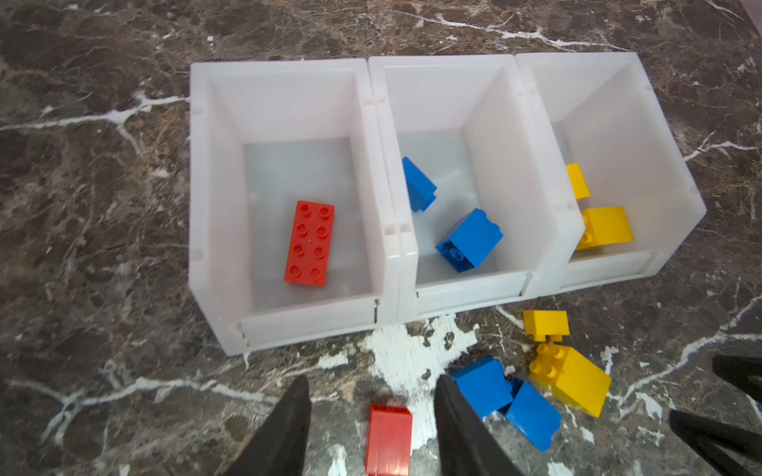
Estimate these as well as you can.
Q1. Starting your eye at the red lego near (x=313, y=219) in the image and moving it to the blue lego near (x=469, y=242), does your gaze move right or left?
A1. right

Q2. Would turning the camera to the right make the yellow brick near (x=562, y=369) drift toward the edge of the frame?
A2. no

Q3. A vertical partition drawn in the image halfway between the red lego near (x=313, y=219) and the yellow brick near (x=562, y=369) splits the picture in two. Which part holds the yellow brick near (x=562, y=369): right or left?
A3. right

